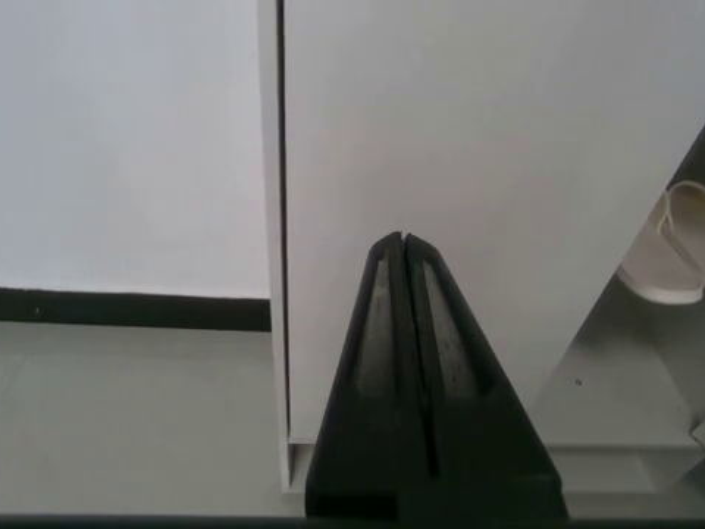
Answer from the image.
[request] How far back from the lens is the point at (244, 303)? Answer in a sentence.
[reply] The point at (244, 303) has a depth from the camera of 82.9 cm.
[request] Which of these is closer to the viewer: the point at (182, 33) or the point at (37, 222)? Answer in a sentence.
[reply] Measured from the camera, the closer of the point at (182, 33) and the point at (37, 222) is the point at (182, 33).
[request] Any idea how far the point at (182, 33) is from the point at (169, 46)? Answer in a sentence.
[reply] Taking depth into account, the point at (182, 33) and the point at (169, 46) are 2.3 cm apart.
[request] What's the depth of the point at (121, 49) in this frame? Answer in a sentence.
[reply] The camera is separated from the point at (121, 49) by 56.0 cm.
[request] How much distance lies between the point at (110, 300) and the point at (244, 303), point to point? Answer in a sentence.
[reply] In the real scene, the point at (110, 300) and the point at (244, 303) are separated by 22.6 cm, point to point.
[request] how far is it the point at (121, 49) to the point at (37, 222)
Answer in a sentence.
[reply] The Euclidean distance from the point at (121, 49) to the point at (37, 222) measures 32.0 cm.
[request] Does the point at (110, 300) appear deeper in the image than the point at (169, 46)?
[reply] yes
